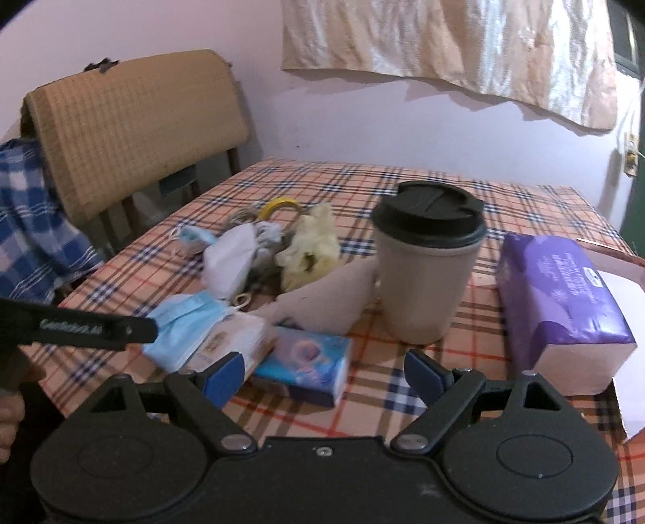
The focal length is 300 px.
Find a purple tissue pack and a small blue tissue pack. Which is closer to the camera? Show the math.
Purple tissue pack: at (567, 328), depth ≈ 15.5 cm
Small blue tissue pack: at (307, 366), depth ≈ 21.1 cm
Depths: 15.5 < 21.1
Closer: purple tissue pack
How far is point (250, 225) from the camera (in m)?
0.355
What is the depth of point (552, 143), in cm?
76.9
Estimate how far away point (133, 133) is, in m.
0.684
